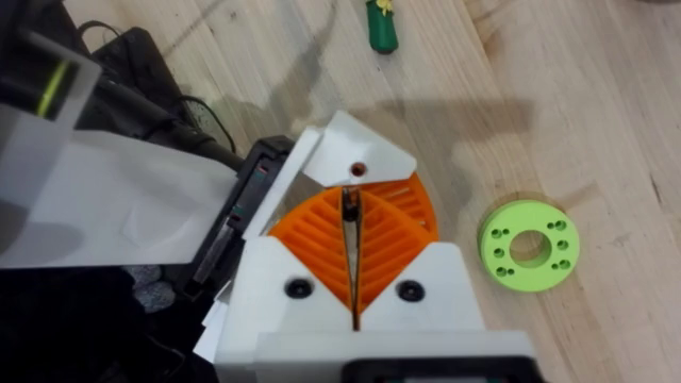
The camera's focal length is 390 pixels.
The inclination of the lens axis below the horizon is 75 degrees.
